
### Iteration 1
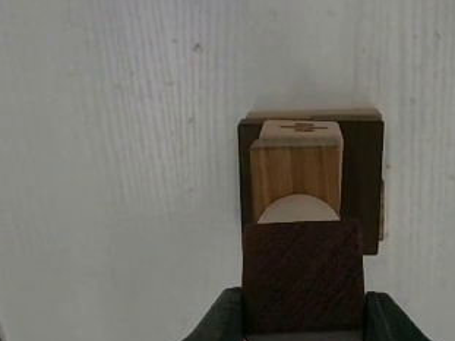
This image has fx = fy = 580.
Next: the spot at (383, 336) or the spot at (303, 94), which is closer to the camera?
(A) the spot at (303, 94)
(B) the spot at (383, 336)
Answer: B
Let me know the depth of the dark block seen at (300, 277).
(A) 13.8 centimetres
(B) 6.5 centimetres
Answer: A
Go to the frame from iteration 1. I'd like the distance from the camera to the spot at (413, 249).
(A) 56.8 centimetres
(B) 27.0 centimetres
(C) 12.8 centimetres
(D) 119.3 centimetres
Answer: B

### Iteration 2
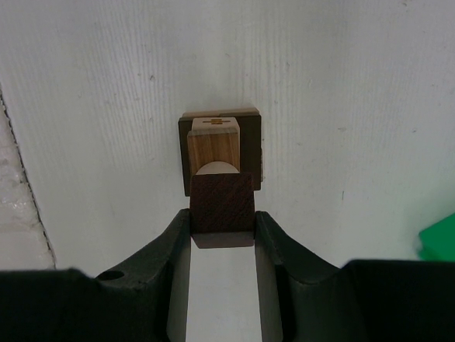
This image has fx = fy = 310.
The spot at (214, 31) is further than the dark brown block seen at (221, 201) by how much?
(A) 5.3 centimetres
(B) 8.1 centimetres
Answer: B

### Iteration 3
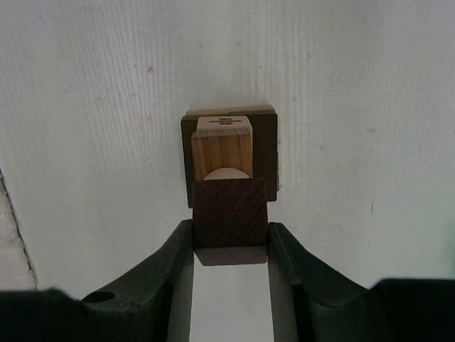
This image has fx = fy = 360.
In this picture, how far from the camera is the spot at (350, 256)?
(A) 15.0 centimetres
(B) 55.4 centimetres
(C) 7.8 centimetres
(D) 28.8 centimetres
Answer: D
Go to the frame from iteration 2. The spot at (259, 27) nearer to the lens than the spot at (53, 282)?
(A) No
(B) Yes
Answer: A
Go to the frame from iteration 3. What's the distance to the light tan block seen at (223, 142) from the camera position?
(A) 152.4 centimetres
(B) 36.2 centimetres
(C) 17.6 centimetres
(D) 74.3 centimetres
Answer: C
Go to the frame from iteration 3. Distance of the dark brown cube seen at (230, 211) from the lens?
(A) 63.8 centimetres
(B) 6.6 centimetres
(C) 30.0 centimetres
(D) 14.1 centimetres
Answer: D
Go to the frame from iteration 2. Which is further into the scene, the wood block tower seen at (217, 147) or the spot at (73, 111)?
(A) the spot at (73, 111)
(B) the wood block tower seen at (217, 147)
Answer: A
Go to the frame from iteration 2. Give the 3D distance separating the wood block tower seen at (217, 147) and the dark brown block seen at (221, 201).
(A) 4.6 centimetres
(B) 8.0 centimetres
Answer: A
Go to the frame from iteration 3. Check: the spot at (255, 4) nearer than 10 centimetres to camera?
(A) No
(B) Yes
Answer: A
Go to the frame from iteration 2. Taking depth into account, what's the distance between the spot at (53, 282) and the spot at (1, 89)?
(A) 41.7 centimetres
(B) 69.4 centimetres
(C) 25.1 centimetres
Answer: C
